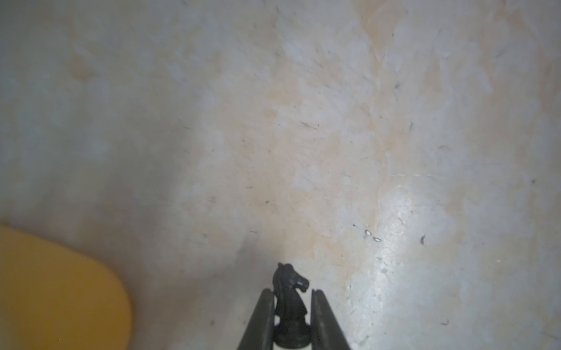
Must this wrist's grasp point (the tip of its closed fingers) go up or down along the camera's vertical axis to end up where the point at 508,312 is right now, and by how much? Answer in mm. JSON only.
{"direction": "down", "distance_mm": 25}

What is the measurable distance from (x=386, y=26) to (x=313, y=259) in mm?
149

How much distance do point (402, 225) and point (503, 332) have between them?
0.290 feet

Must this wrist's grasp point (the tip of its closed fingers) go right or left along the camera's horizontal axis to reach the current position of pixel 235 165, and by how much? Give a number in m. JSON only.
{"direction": "left", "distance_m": 0.031}

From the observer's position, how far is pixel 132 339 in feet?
0.385

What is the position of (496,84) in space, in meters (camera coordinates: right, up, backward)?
(0.139, 0.061, -0.129)

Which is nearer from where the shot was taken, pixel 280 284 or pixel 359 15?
pixel 280 284

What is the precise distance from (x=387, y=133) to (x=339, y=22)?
0.075 meters

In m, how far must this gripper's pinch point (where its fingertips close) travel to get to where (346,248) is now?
0.047

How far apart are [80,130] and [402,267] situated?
0.712 feet

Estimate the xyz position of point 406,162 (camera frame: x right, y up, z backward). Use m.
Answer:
(0.077, 0.012, -0.125)

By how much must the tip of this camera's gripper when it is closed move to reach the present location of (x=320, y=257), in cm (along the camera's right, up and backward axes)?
(2.1, 0.7, -2.6)

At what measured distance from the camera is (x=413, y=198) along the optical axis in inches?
4.89

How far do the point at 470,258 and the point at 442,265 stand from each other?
0.019 meters

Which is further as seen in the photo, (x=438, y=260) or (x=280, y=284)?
(x=438, y=260)

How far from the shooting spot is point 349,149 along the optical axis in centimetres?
12.5

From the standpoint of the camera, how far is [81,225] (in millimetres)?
120

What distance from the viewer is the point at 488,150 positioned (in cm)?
12.7

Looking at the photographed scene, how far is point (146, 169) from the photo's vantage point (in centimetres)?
12.3

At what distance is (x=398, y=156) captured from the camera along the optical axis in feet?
0.411

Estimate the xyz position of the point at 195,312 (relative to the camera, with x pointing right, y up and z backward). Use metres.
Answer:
(-0.055, -0.074, -0.119)

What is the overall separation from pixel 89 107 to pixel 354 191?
175mm

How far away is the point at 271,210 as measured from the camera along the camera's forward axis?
12.2 cm

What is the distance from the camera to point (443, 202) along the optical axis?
12.4cm
